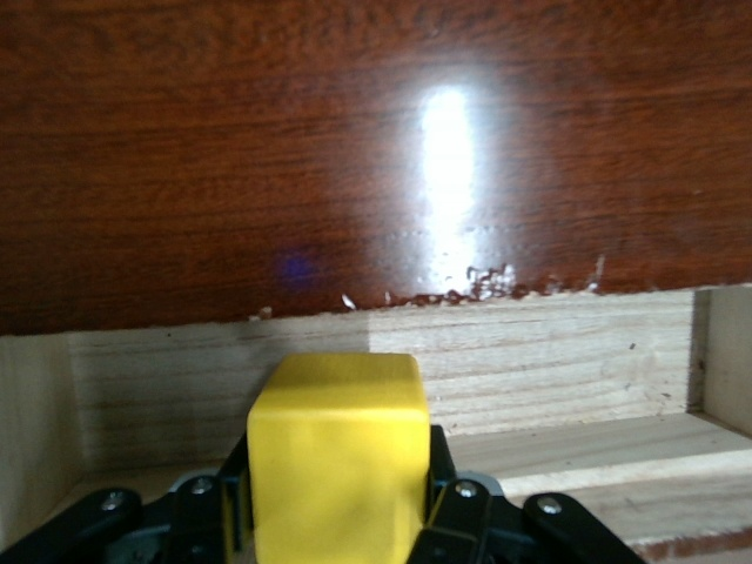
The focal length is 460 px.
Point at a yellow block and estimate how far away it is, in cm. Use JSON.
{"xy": [341, 429], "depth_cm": 12.2}
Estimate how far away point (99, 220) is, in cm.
11.0
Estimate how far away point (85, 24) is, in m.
0.106
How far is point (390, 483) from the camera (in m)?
0.123
